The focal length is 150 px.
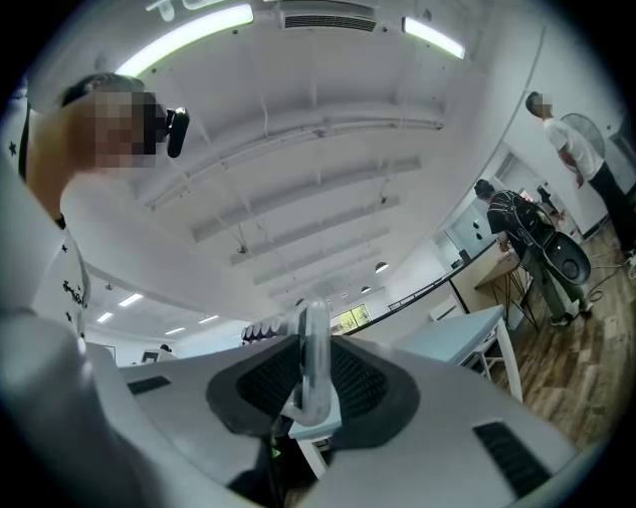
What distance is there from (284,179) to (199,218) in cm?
170.0

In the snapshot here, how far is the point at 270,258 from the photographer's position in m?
4.341

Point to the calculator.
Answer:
(312, 363)

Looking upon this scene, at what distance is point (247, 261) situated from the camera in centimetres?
397.3

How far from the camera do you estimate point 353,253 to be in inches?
227.12

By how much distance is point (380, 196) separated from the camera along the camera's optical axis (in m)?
2.903

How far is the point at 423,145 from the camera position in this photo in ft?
8.901

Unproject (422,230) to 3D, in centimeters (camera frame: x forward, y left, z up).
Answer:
(403.6, -314.3, 73.1)

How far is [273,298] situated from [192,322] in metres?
3.292

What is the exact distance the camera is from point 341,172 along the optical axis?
111.23 inches

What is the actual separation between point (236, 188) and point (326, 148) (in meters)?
1.626

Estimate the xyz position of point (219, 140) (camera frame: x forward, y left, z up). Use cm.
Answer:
(138.2, 116.5, 137.0)

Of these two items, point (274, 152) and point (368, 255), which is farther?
point (368, 255)

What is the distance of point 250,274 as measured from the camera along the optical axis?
457.6cm

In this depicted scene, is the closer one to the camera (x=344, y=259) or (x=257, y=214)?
(x=257, y=214)

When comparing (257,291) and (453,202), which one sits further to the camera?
(257,291)

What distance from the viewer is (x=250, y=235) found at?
10.847ft

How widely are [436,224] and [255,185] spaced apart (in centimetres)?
440.5
